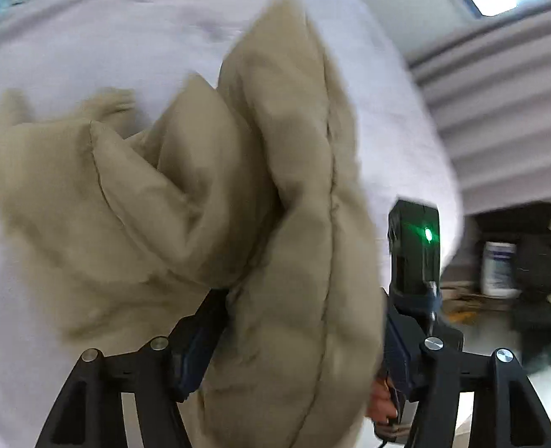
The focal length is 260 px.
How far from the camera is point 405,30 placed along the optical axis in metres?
0.76

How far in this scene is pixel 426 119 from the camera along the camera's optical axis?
689mm

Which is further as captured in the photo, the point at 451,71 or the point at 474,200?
the point at 474,200

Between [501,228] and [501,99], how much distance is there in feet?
1.88

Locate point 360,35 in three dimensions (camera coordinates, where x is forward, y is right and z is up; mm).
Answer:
(573, 231, 548)

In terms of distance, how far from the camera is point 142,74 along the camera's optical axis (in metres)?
0.29

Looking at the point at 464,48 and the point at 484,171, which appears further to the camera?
the point at 484,171

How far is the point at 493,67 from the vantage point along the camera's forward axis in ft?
1.96

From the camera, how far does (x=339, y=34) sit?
0.52 metres

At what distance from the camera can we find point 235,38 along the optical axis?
0.38m

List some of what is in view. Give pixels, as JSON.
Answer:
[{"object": "white bed sheet", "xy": [87, 44]}, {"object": "puffy beige quilted jacket", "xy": [279, 199]}, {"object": "green light", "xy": [429, 235]}]

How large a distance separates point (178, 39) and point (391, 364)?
473mm

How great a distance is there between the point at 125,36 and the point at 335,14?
0.56 m

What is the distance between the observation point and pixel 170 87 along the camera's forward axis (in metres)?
0.31

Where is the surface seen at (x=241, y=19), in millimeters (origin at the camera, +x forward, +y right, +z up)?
(386, -77, 397)

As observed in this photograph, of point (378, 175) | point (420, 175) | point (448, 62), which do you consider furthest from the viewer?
point (448, 62)

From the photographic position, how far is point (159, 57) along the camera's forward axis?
0.30 metres

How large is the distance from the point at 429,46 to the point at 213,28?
0.94m
